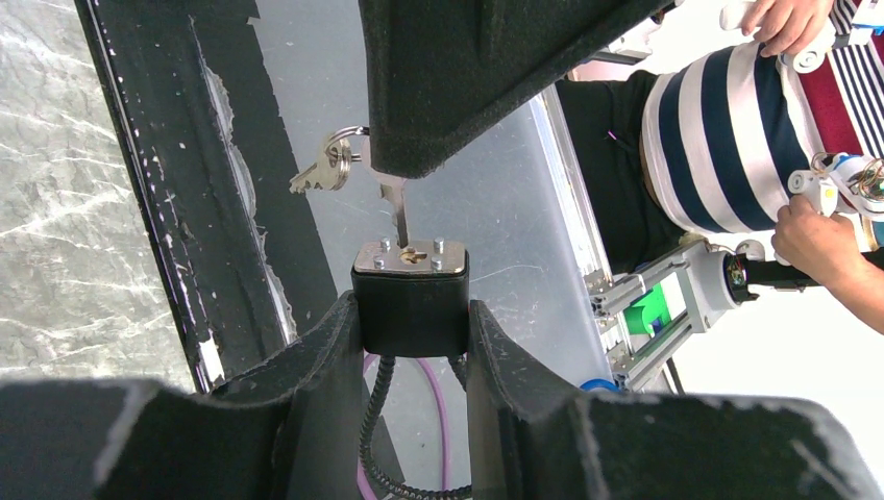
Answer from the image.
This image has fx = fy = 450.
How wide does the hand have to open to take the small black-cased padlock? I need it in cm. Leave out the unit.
3.1
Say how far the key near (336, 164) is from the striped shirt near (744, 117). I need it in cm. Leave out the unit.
89.1
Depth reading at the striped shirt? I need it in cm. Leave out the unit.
77.5
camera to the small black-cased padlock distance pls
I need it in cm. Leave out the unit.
12.1
